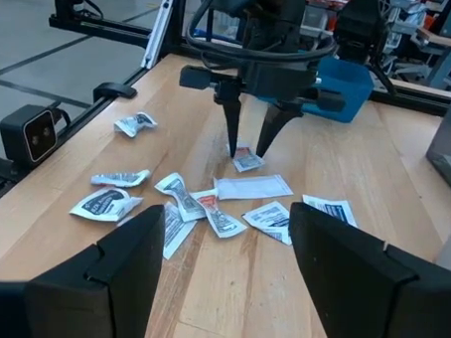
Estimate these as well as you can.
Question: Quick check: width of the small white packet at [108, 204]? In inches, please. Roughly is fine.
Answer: 2

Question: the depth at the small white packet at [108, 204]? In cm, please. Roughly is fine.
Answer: 29

